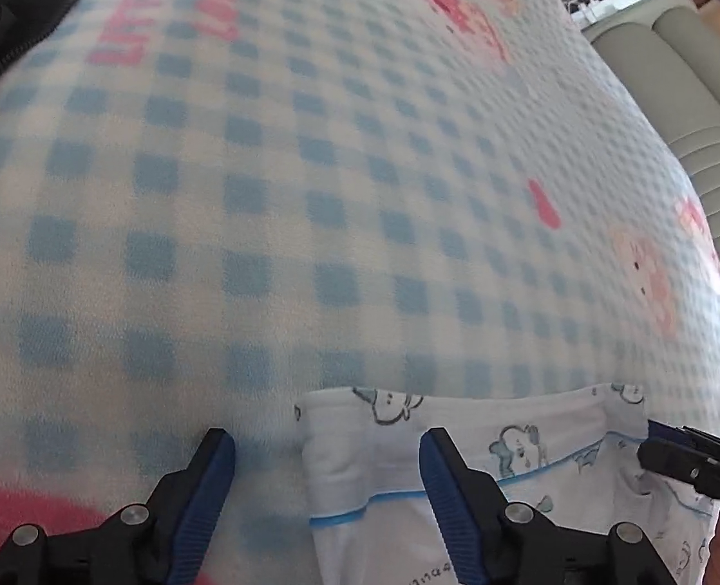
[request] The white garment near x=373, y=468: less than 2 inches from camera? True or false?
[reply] false
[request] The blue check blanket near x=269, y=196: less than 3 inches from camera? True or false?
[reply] false
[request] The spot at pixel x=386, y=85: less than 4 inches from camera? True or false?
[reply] false
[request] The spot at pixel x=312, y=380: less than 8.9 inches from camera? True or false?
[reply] true
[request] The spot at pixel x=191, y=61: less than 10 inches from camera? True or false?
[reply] true
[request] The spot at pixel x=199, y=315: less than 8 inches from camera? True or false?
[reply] true
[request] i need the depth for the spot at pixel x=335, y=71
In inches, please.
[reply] 7.2
